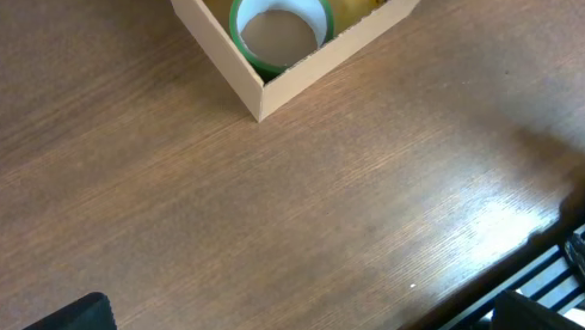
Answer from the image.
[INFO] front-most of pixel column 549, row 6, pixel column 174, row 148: pixel column 174, row 148
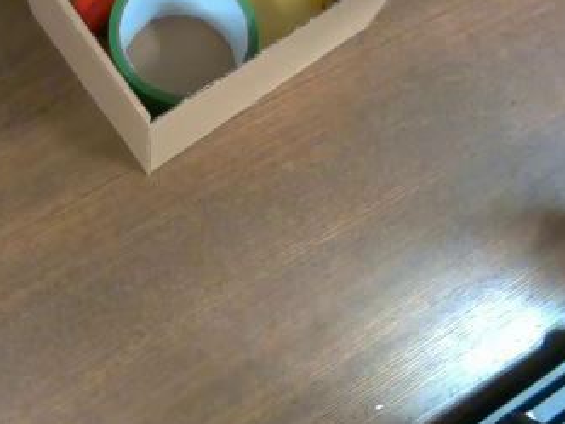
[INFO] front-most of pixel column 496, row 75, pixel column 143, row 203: pixel column 143, row 203
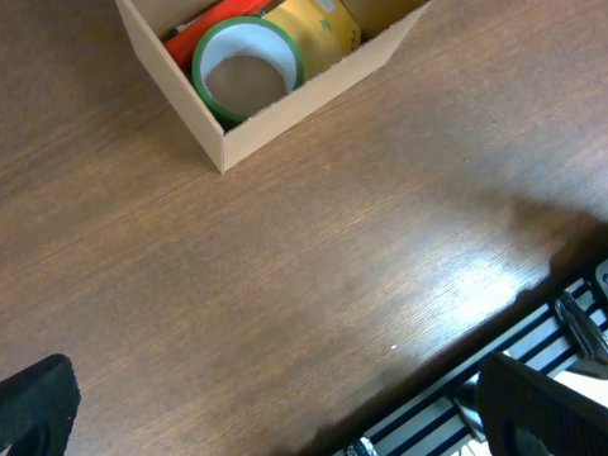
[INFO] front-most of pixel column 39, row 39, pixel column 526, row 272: pixel column 39, row 39
